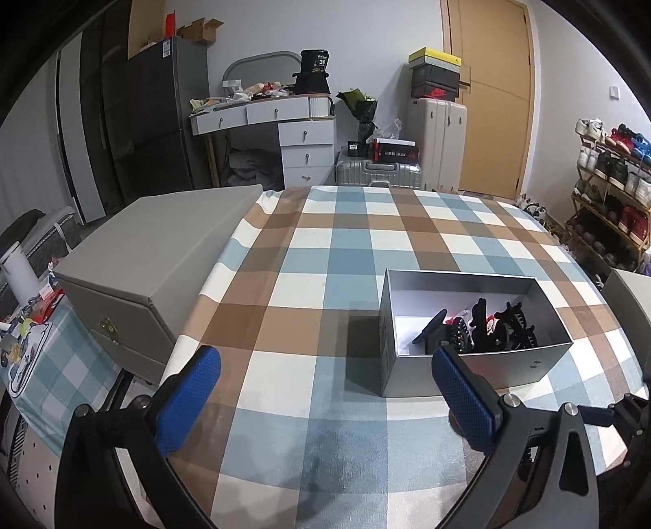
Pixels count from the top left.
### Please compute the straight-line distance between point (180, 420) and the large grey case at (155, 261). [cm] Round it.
Straight line: 30 cm.

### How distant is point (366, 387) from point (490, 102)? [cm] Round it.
Around 227 cm, point to point.

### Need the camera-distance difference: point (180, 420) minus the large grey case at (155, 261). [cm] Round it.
-22 cm, approximately.

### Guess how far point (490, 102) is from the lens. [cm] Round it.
It's about 131 cm away.

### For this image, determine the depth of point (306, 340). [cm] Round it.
I'd estimate 24 cm.

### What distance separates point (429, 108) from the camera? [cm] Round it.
About 110 cm.

